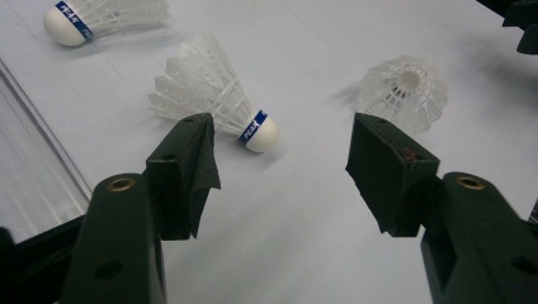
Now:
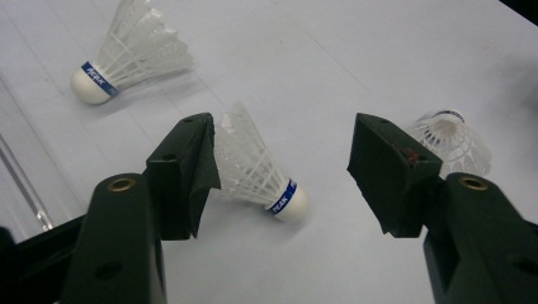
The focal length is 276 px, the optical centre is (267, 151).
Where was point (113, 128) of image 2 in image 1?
[87, 69]
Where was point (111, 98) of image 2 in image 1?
[86, 42]
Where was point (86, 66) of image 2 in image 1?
[61, 4]
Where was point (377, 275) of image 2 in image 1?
[348, 205]
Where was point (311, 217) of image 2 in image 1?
[283, 153]
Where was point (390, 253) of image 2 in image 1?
hidden
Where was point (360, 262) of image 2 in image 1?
[332, 193]
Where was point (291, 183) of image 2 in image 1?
[261, 111]
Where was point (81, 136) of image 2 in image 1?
[54, 74]
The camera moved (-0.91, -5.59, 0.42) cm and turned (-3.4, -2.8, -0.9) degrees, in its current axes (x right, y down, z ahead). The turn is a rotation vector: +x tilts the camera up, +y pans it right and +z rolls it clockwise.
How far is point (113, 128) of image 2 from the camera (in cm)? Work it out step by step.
Match in image 1: (87, 69)
Lens distortion: small
Without the rotation = (87, 69) rotated by (3.4, 2.8, 0.9) degrees = (104, 51)
Parallax in y = 51 - 128 = -77 px
Pixels from centre = 51 - 151 = -100 px
Depth = (focal length × move down - pixels from centre × move ahead) / parallax = (276 × (-5.59) - (-100) × 0.42) / (-77) = (-1542.84 - (-42)) / (-77) = -1500.84 / (-77) = 19.5 cm
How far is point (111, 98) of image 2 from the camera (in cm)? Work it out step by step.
Match in image 1: (86, 42)
Lens distortion: small
Without the rotation = (86, 42) rotated by (3.4, 2.8, 0.9) degrees = (102, 24)
Parallax in y = 24 - 98 = -74 px
Pixels from centre = 24 - 151 = -127 px
Depth = (focal length × move down - pixels from centre × move ahead) / parallax = (276 × (-5.59) - (-127) × 0.42) / (-74) = (-1542.84 - (-53.34)) / (-74) = -1489.5 / (-74) = 20.1 cm
